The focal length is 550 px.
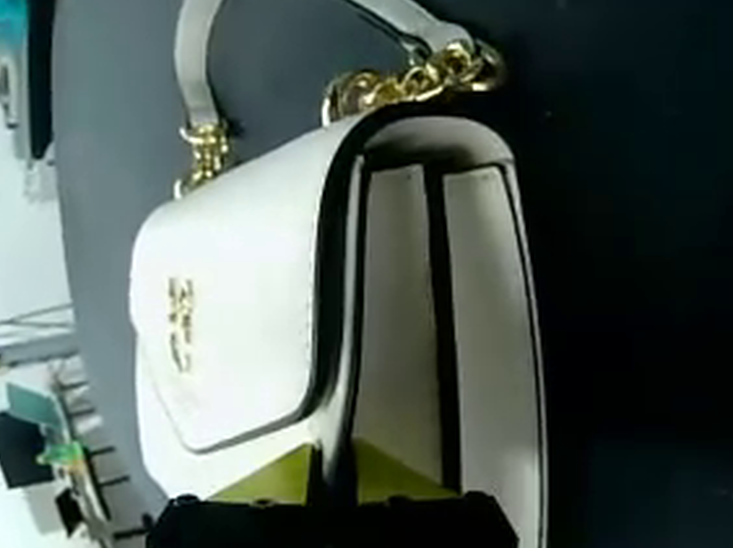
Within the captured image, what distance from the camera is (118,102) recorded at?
0.429 meters

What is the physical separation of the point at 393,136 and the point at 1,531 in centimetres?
411.8

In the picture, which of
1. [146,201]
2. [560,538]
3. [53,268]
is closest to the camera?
[560,538]

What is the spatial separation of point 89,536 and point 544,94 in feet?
13.898

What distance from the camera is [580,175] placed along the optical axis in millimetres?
121

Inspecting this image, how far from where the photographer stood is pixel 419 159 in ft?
0.398

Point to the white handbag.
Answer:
(250,297)

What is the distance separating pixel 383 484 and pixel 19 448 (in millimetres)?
3576

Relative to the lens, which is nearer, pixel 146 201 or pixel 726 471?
pixel 726 471

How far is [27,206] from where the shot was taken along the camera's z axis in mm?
2714

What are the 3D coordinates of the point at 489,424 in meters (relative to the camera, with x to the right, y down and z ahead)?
(0.030, 0.036, 0.126)

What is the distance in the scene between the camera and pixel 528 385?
127mm

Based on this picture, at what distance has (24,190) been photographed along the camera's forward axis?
2.681 m

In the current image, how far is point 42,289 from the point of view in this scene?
2.818 meters

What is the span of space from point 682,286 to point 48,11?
5.287ft

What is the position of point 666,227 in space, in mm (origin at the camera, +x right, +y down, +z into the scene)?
(65, -9, 106)

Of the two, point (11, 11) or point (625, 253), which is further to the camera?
point (11, 11)

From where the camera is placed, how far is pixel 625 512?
12.3cm
